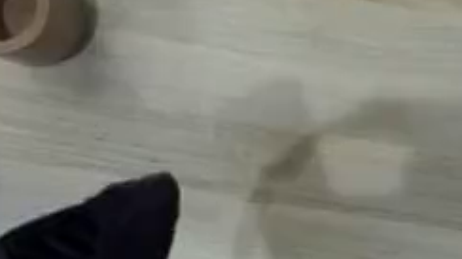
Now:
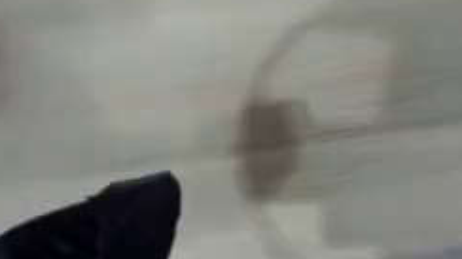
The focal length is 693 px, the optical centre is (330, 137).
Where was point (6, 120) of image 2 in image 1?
[93, 109]
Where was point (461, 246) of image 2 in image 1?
out of view
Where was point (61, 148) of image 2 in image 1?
[133, 149]
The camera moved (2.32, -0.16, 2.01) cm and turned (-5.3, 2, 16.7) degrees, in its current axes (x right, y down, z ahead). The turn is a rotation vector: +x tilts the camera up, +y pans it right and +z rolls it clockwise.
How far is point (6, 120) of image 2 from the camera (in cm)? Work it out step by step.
In image 1: (93, 109)
Lens distortion: small
Without the rotation = (93, 109) rotated by (5.3, -2, -16.7) degrees = (58, 119)
Disparity in x = 58 - 6 = 52 px
Pixels from centre = 58 - 330 = -272 px
Depth = (focal length * move right - pixels from centre * move ahead) / disparity = (693 * 2.32 - (-272) * 2.01) / 52 = (1607.76 - (-546.72)) / 52 = 2154.48 / 52 = 41.4 cm
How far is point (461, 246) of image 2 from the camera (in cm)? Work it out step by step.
In image 1: out of view, so can't triangulate
Estimated depth: about 43.6 cm
